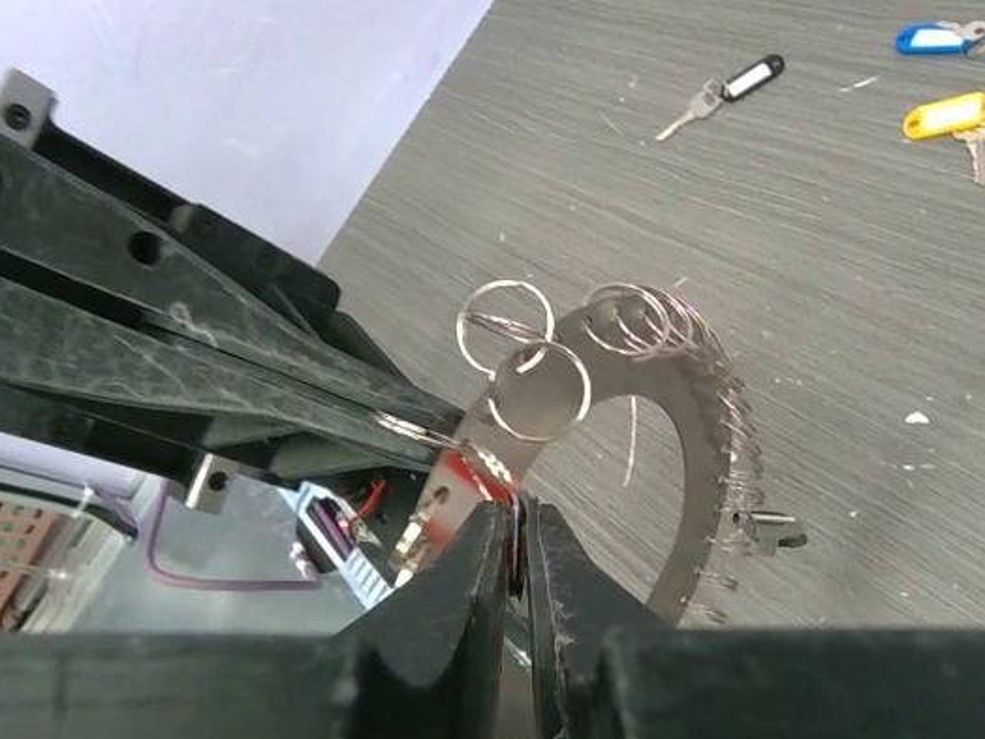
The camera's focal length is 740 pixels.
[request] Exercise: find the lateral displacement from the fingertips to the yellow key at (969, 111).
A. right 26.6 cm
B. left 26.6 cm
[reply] A.
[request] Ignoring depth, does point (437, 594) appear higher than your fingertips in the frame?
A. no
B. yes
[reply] A.
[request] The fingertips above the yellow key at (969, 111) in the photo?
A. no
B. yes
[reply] A.
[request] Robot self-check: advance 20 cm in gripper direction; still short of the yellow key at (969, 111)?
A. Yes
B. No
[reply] A.
